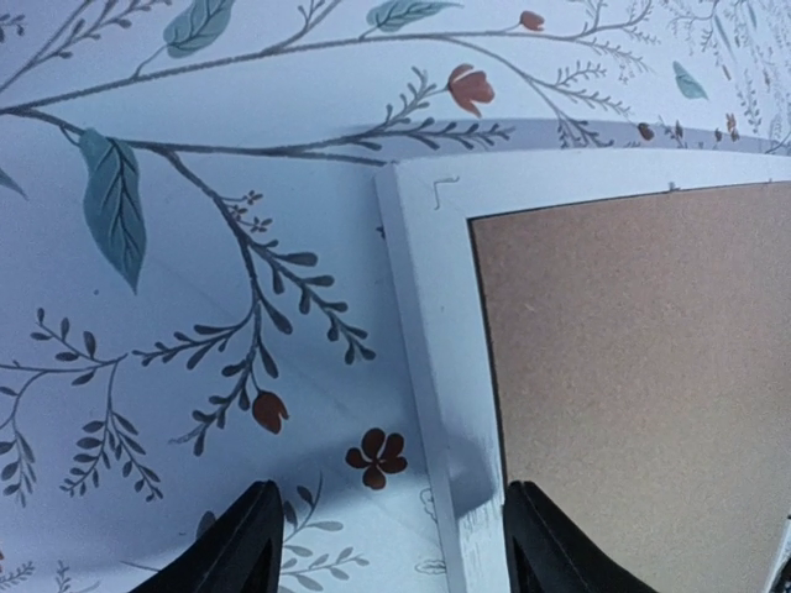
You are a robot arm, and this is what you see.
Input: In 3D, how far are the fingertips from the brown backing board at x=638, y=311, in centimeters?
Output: About 9.6 centimeters straight-line.
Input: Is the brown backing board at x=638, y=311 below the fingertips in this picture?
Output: No.
